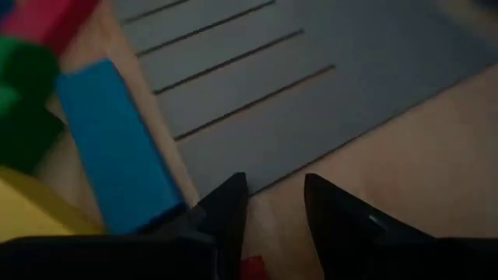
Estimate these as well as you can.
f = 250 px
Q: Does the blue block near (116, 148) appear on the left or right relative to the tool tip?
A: Left for the blue block near (116, 148).
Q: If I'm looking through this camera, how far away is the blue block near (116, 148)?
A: About 114 mm from the camera.
